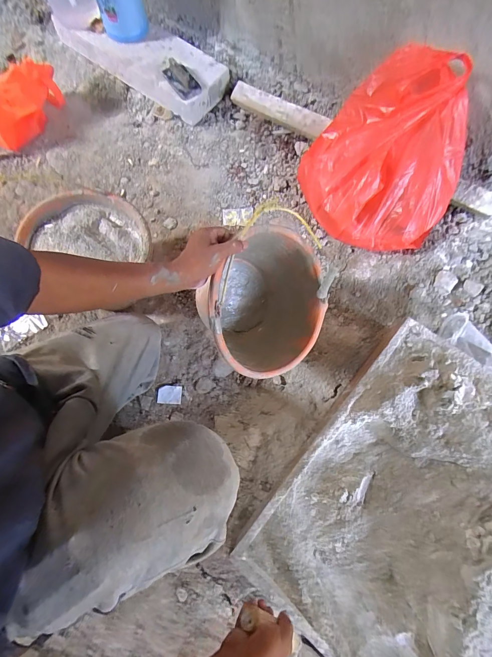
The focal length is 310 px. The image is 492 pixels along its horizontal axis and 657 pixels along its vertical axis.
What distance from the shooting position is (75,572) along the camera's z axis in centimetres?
26.5

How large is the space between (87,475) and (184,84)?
1.192 meters

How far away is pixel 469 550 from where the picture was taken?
55.5cm

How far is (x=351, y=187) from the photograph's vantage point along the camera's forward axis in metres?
0.761

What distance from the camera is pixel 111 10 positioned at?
1.073 meters

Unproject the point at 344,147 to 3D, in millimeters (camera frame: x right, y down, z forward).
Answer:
(240, -440, 764)

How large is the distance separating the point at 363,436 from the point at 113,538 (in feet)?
1.782

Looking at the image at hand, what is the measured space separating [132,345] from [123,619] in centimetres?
56.3

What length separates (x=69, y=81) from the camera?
49.02 inches

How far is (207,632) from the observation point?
633mm

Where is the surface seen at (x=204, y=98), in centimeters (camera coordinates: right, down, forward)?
(-13.6, -75.8, 103.6)

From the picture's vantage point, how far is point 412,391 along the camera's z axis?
0.641m

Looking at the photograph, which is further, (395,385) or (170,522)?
(395,385)

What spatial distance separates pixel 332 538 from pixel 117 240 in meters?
0.783

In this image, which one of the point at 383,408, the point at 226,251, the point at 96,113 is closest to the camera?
the point at 226,251

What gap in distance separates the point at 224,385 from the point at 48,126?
1098 millimetres

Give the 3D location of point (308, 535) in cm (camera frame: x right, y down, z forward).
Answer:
(12.5, 41.2, 62.4)

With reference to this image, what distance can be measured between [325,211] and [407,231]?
20.1cm

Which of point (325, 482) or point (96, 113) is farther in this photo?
point (96, 113)

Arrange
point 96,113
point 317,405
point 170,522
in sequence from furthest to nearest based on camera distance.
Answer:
point 96,113 → point 317,405 → point 170,522

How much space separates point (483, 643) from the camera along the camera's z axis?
1.945ft

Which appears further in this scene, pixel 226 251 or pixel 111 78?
pixel 111 78

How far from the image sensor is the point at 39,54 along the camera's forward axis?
1.263m
